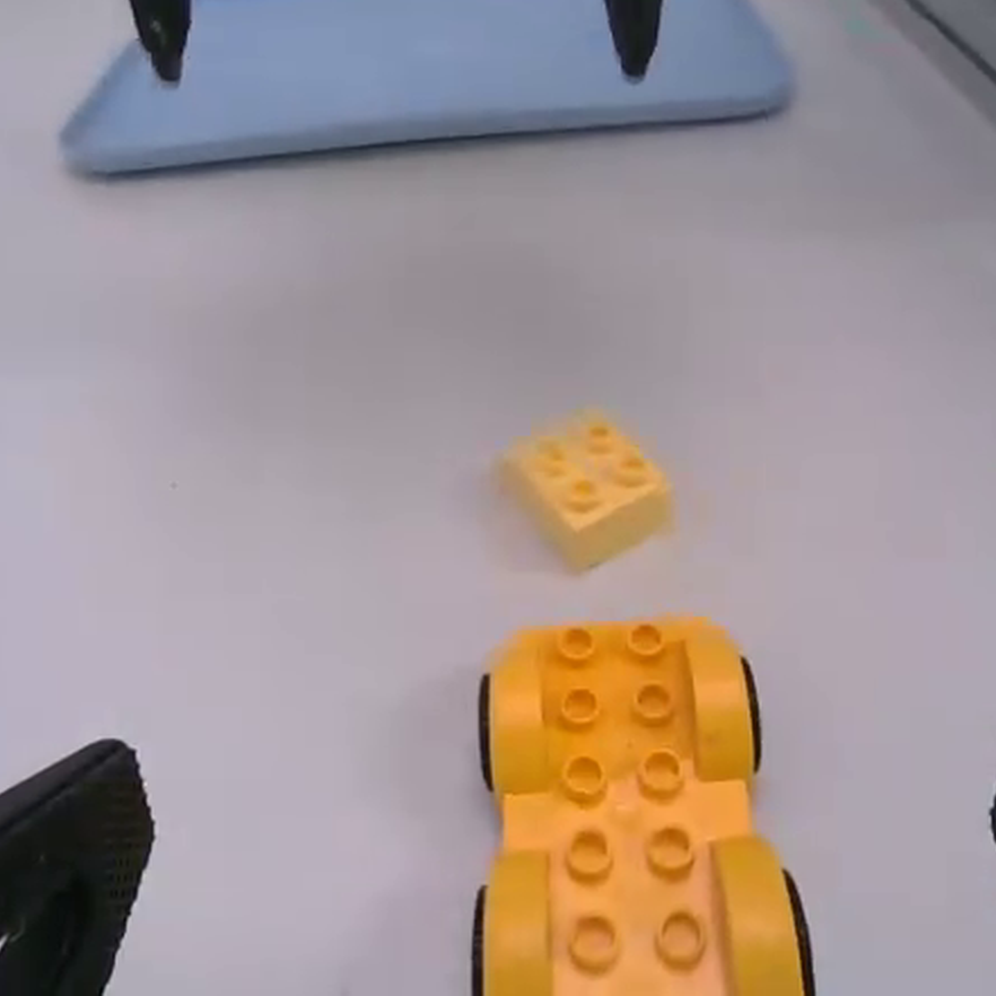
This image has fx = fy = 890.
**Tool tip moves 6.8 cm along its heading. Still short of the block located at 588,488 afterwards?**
yes

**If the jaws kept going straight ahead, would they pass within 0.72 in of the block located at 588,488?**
no

